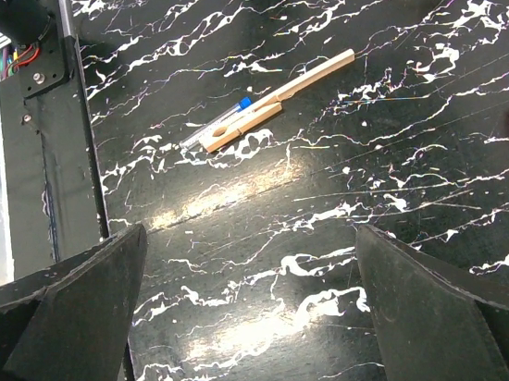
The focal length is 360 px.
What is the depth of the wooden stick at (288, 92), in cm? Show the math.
Physical size ≈ 17.3 cm
Endpoints: (204, 145), (353, 53)
Size in the image = √((353 − 204)² + (145 − 53)²) = 175 px
Depth = focal length × physical size / size in the image = 360 × 17.3 / 175 = 35.6 cm
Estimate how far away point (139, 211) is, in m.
0.388
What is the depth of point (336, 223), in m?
0.329
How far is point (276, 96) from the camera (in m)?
0.366
